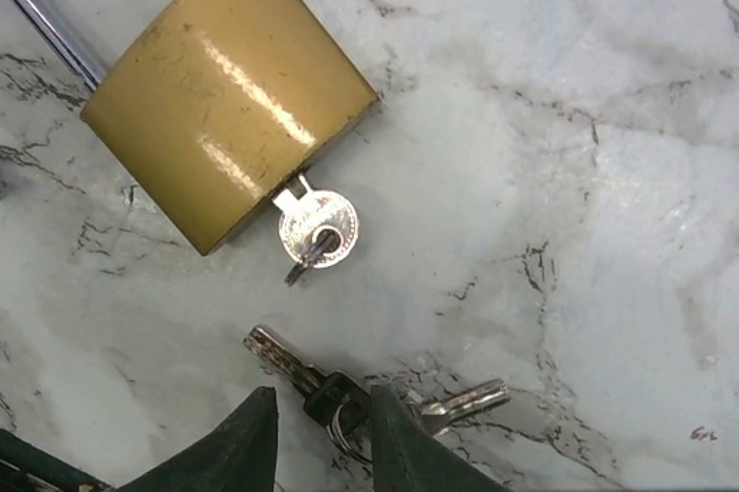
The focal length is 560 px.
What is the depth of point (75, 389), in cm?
16.7
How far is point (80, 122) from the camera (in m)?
0.146
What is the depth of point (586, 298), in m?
0.150
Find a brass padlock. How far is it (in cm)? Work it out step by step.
Pixel: (225, 97)
Edges: (120, 160), (307, 8)
Apparent size = √((307 - 120)² + (160 - 8)²) = 241 px
Actual size ≈ 5.5 cm
Distance from the camera = focal length · actual size / apparent size = 560 · 5.5 / 241 = 12.8 cm
